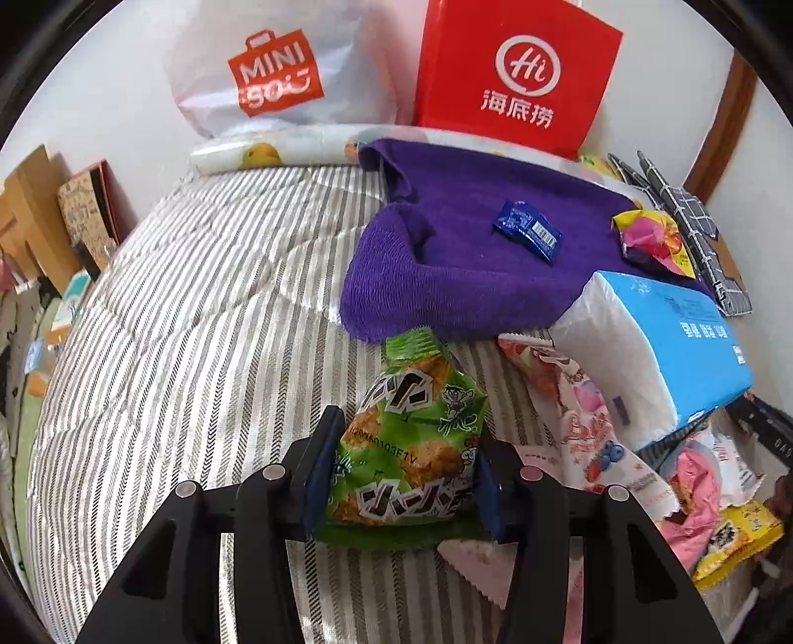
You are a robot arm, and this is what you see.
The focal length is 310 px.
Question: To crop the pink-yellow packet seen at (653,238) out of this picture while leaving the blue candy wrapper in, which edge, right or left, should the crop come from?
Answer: right

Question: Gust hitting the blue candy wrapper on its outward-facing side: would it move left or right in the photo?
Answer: left

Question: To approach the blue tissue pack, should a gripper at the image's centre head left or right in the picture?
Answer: right

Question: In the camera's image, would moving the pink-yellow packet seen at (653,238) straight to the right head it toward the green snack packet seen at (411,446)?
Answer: no

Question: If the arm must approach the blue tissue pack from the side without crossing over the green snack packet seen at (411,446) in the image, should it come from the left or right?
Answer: right

